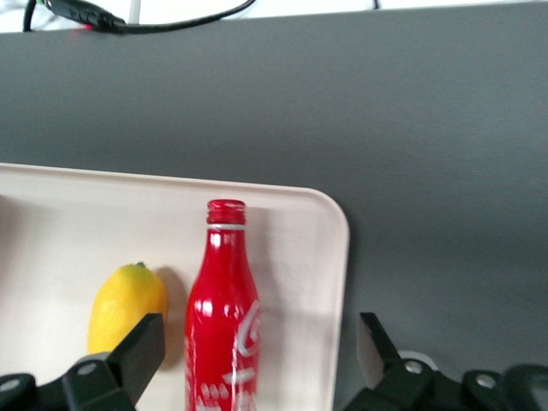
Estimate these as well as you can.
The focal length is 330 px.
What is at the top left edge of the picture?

It is a black cable with a thicker plug-like section.

Which is farther from the spot the photo was taken from, point 396,282 or point 169,211? Return JSON.

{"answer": "point 169,211"}

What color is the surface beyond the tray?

It is a plain dark gray surface.

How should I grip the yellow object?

Gently, around its sides.

Camera-to-point 437,91 range? In cm, please. Round it. Return JSON.

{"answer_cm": 27}

quick check: point 380,364 or the lemon located at 128,307 closer to cam? Return JSON.

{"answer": "point 380,364"}

Say which is more distant from the camera: point 300,199 or the bottle located at 223,314. Return JSON.

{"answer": "point 300,199"}

